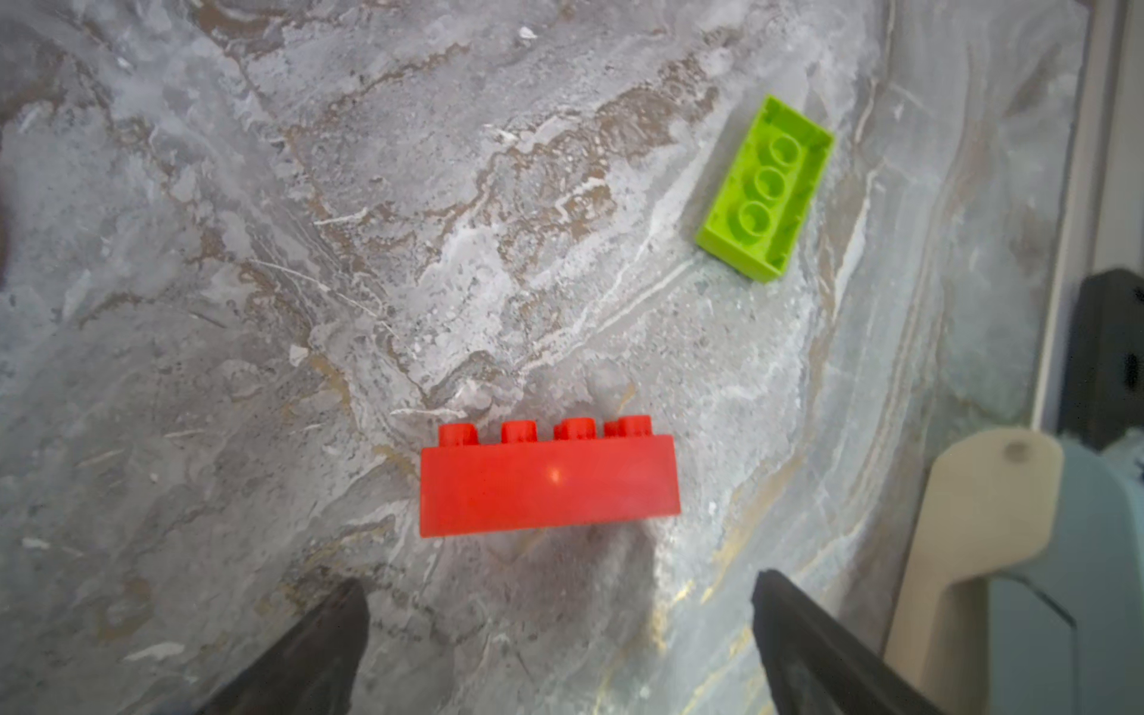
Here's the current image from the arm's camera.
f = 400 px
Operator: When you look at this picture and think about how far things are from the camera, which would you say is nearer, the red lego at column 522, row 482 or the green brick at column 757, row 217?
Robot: red lego
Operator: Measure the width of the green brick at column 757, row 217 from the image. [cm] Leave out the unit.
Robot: 3.1
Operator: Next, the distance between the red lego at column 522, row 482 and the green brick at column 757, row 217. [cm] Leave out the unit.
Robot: 12.5
